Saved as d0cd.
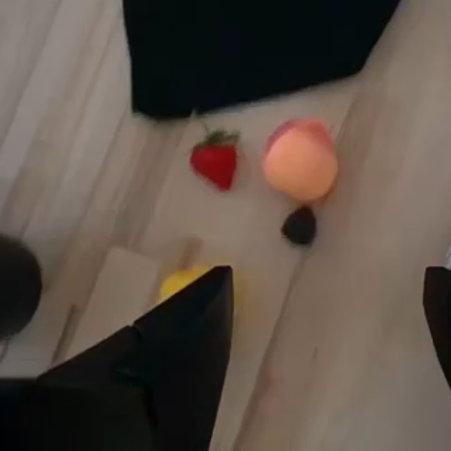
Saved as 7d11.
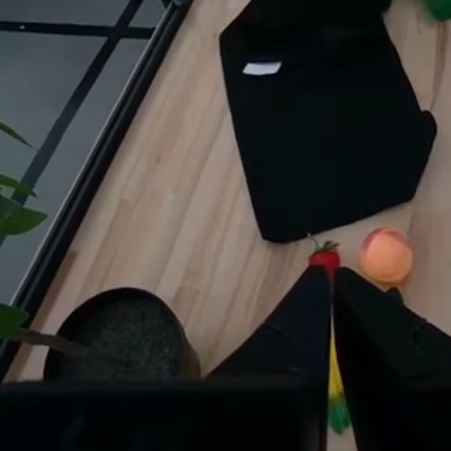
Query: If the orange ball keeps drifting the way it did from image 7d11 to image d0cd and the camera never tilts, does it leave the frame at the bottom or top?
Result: top
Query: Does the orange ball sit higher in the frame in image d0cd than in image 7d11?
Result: yes
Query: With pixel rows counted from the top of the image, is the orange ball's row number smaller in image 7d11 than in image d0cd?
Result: no
